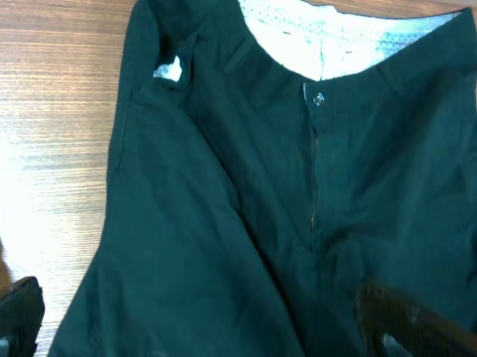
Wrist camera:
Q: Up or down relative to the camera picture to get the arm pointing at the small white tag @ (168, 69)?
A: up
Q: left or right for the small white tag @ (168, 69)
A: left
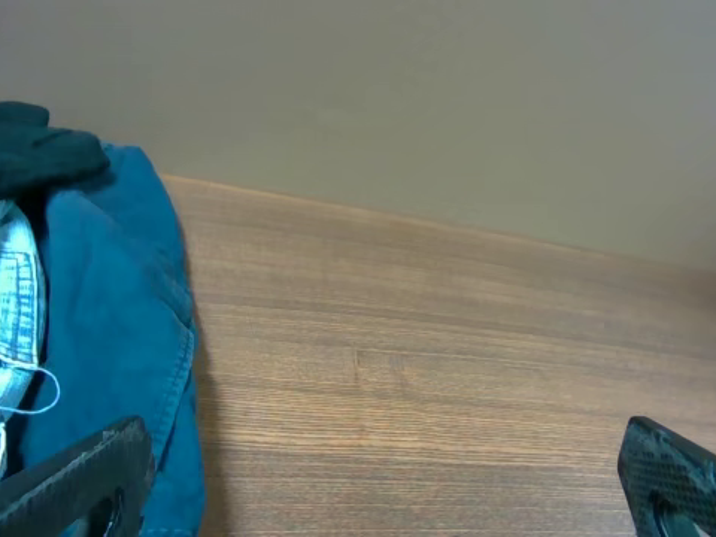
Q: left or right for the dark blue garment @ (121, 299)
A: left
